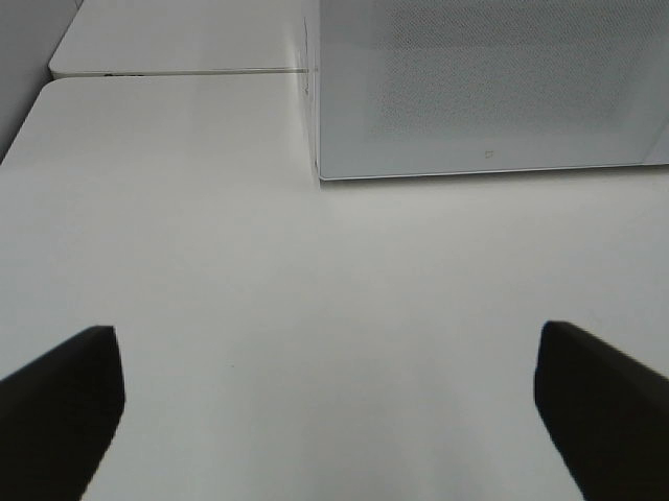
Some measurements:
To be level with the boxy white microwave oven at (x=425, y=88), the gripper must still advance 13.5 in.
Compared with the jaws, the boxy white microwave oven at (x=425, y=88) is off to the right.
